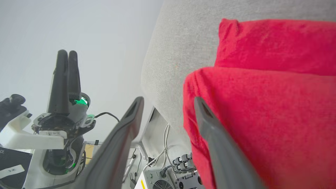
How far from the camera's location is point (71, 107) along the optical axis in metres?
0.201

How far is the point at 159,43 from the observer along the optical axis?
1.131 ft

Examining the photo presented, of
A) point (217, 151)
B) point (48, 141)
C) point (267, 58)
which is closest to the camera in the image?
point (217, 151)

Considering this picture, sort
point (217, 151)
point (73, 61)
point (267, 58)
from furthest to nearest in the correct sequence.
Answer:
point (73, 61) → point (267, 58) → point (217, 151)

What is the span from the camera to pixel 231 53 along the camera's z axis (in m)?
0.131

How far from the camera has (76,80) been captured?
0.742ft

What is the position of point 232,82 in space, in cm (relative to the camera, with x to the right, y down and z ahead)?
(6.0, -1.0, 11.7)

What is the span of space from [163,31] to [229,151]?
34.1 cm

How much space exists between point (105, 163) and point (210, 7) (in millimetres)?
237

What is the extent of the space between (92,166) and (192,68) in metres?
0.183

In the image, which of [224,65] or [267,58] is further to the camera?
[224,65]

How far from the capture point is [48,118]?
17.7 centimetres

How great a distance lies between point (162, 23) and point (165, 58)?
132 mm

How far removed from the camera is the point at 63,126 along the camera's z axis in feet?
0.588

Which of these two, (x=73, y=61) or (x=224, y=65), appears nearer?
(x=224, y=65)

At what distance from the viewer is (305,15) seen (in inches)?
3.77

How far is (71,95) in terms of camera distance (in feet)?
0.735

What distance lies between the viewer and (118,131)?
75 mm

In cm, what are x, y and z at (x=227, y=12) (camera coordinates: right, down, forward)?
(7.9, -10.7, 16.7)

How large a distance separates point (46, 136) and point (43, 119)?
2.6cm

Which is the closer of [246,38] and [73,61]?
[246,38]

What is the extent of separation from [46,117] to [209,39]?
0.854 ft

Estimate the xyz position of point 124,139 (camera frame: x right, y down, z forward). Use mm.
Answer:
(-24, 26, 71)
